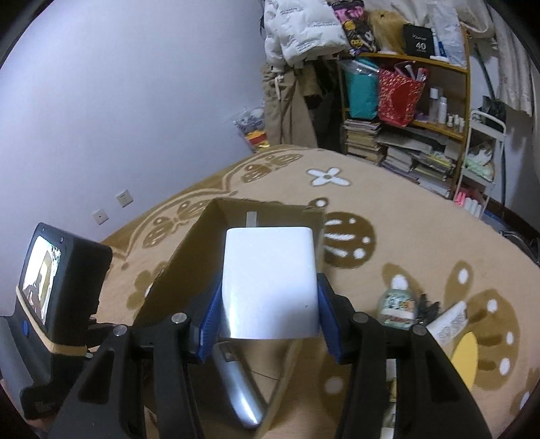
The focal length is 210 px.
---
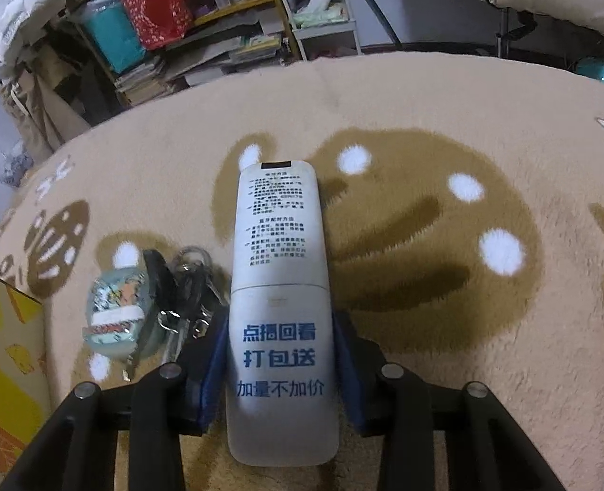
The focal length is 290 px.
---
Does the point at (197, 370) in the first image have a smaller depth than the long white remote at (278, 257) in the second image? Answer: Nope.
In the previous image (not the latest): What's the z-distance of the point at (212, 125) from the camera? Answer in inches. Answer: 44.3
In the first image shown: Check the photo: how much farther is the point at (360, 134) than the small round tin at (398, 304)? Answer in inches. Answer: 29.4
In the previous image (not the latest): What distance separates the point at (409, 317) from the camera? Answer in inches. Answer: 7.1
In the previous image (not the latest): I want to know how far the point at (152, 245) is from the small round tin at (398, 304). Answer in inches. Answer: 17.4
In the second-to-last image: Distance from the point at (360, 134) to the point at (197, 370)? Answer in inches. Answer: 44.7
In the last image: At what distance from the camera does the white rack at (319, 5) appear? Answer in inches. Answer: 25.7
